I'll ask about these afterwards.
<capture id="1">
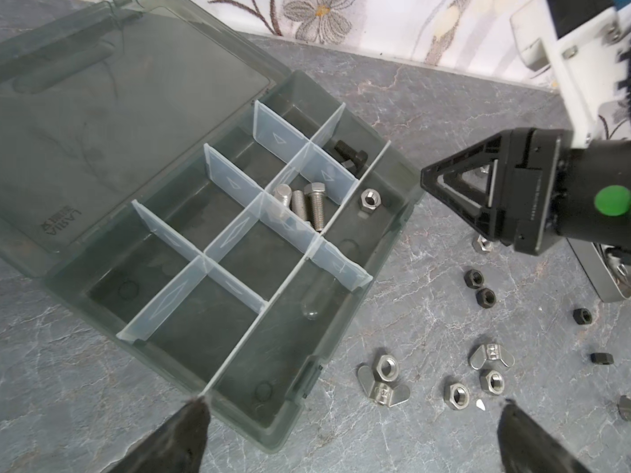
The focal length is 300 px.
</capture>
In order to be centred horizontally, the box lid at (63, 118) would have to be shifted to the right.
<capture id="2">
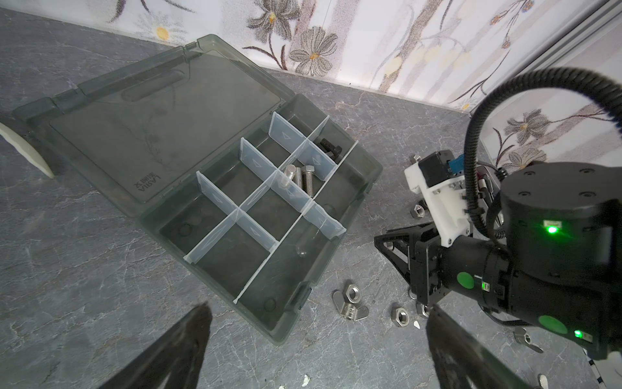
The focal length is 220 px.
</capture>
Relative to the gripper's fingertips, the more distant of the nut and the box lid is the box lid.
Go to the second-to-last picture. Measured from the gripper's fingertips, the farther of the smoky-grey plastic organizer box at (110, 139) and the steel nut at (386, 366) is the smoky-grey plastic organizer box.
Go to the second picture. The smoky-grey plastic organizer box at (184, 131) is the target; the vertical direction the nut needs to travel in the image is up.
